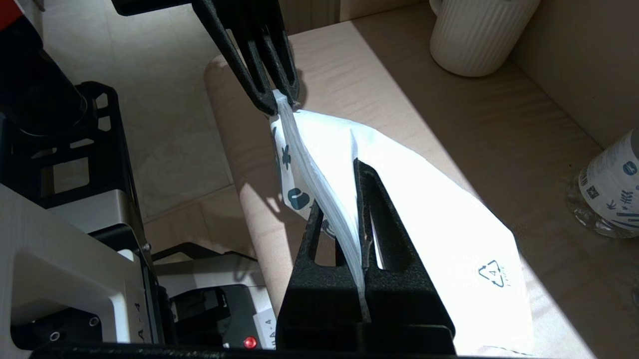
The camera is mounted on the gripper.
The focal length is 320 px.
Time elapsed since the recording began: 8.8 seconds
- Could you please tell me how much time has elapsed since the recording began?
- 8.8 seconds
- How much distance separates the camera from the spot at (173, 156)?
- 123.8 cm.
- Which of the ribbed white cup at pixel (479, 35) and the spot at (192, 154) is at the front, depth-wise?
- The ribbed white cup at pixel (479, 35).
- From where this photo was taken, how far away is the spot at (178, 130)?
- 130.5 cm.
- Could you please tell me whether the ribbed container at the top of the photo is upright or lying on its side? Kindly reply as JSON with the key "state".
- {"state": "upright"}
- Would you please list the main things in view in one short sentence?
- In view are black gripper fingers, a white plastic bag with dark printing, a ribbed white cup, a clear container with printed designs, a wooden surface and parts of a robot.
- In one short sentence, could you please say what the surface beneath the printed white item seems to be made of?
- It seems to be made of light-coloured wood or a wood-effect material.
- Judging from the image, how far is the spot at (192, 154) from the ribbed white cup at pixel (479, 35)?
- 112.2 cm.
